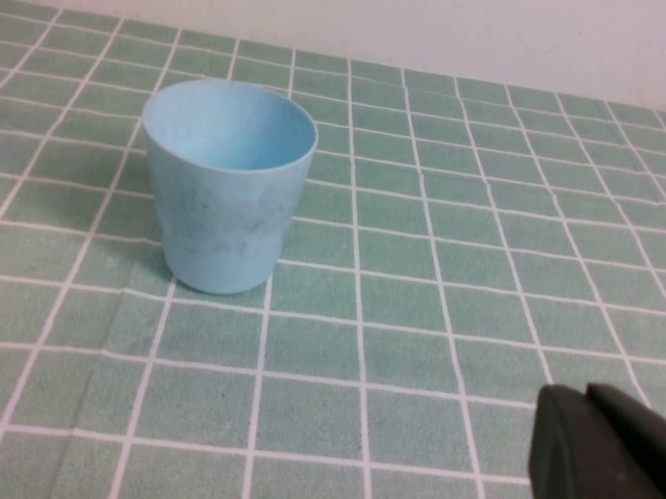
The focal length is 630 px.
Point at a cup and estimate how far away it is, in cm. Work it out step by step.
Pixel: (230, 145)
Opposite edges: (223, 80), (253, 287)
Size in the image = √((253 - 223)² + (287 - 80)²) = 209 px
Physical size ≈ 10.7 cm
Distance from the camera = focal length × physical size / size in the image = 630 × 10.7 / 209 = 32.3 cm
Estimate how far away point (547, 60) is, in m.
0.60
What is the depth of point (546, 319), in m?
0.37
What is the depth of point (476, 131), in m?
0.53
